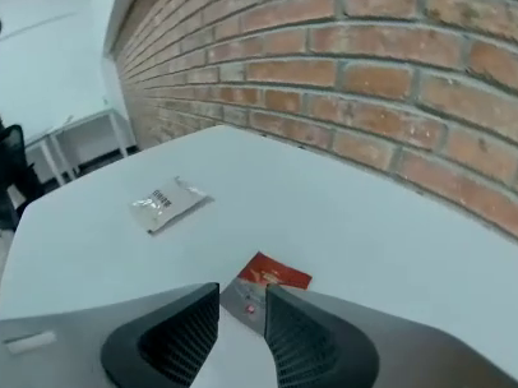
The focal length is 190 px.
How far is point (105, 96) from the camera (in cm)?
204.6
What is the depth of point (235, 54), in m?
0.416
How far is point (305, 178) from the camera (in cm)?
30.3
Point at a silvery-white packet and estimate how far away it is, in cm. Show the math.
Pixel: (169, 203)
Opposite edges: (137, 222), (192, 186)
Size in the image = √((192 - 137)² + (222 - 186)²) = 66 px
Physical size ≈ 9.4 cm
Depth = focal length × physical size / size in the image = 190 × 9.4 / 66 = 27.1 cm
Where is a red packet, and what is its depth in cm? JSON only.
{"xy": [273, 273], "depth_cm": 17.4}
